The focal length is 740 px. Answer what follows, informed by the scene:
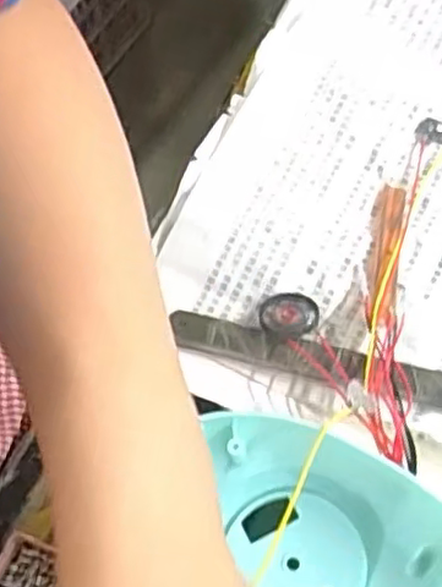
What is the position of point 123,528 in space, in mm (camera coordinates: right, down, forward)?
(-24, 57, 175)

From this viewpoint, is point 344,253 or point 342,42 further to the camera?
point 342,42

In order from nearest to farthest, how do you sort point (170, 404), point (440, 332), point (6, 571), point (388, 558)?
point (170, 404) → point (388, 558) → point (6, 571) → point (440, 332)

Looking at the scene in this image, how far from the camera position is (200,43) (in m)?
1.305

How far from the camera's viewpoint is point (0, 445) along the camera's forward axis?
1.122 feet

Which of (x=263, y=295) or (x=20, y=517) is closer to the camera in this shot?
(x=20, y=517)

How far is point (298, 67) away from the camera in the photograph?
401 mm

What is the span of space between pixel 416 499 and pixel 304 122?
211mm

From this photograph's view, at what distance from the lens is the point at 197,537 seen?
182 mm

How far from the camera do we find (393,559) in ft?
0.855

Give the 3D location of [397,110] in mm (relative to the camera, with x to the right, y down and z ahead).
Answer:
(90, -92, 386)

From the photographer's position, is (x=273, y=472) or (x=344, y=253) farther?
(x=344, y=253)

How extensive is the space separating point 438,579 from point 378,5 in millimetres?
309

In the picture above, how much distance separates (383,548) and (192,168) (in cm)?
21.0

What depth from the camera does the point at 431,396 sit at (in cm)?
33.2

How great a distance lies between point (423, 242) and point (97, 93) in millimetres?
184

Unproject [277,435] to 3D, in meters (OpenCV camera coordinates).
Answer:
(0.021, 0.053, 0.268)

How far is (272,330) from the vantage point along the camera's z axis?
1.127ft

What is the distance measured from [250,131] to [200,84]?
39.23 inches

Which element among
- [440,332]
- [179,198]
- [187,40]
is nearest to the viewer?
[440,332]

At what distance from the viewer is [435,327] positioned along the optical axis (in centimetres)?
35.0

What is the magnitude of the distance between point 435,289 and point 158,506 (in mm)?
216

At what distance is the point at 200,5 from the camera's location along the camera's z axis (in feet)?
4.176
